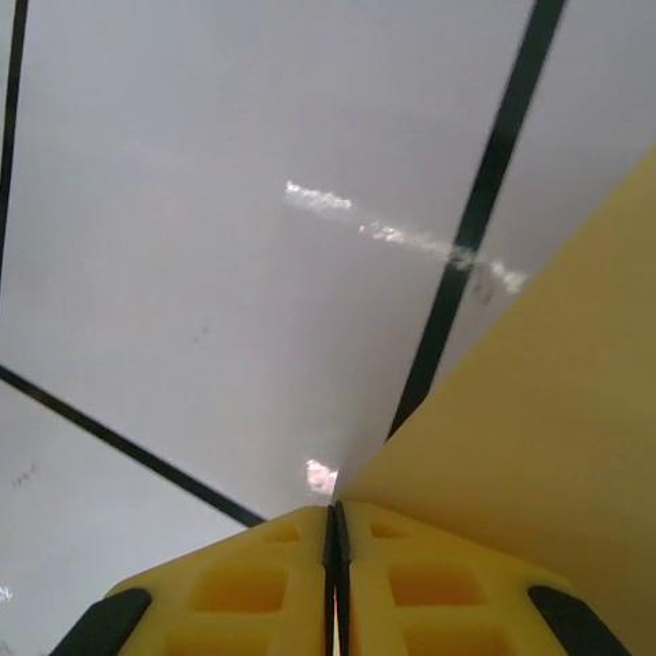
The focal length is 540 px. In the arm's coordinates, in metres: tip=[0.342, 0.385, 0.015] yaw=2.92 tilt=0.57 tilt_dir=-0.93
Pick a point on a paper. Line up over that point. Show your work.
Paper: pixel (600, 382)
Going straight down, the gripper lands at: (340, 530)
Error right in the picture: about 0.040 m
Error up in the picture: about 0.029 m
Picture right, in the arm's axes = (cos(yaw), sin(yaw)) = (cos(2.92), sin(2.92)) = (-0.976, 0.220)
Picture up, in the arm's axes = (-sin(yaw), cos(yaw)) = (-0.220, -0.976)
Move = error right * picture right + error up * picture up = 0.040 * (-0.976, 0.220) + 0.029 * (-0.220, -0.976) = (-0.045, -0.020) m
Goal = tip + move = (0.342, 0.385) + (-0.045, -0.020) = (0.297, 0.365) m
Distance to move = sqrt((-0.045)^2 + (-0.020)^2) = 0.049 m
Lined up before the move (within 0.02 m)? 0.049 >= 0.02, so no
